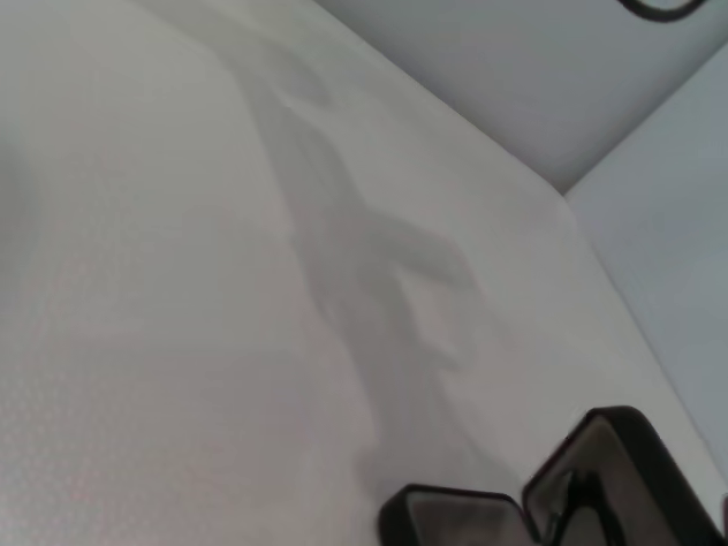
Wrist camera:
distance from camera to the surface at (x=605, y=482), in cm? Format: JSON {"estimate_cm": 20.6}
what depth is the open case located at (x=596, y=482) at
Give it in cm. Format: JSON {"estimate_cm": 21.0}
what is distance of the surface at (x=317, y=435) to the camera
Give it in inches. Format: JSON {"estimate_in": 8.7}
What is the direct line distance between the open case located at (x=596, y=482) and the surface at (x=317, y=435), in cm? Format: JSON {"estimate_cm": 8.6}
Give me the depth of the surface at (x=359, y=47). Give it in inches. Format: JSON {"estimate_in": 21.1}
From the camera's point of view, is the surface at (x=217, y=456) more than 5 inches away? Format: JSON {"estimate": true}
